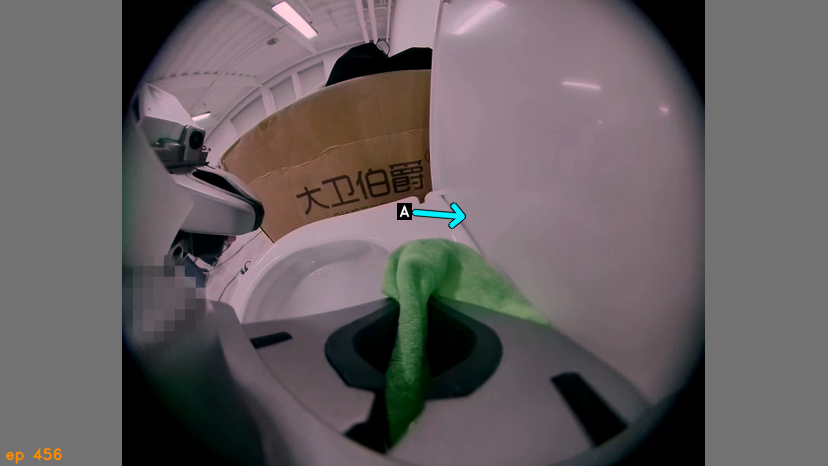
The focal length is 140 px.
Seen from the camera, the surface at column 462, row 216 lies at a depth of 0.160 meters.
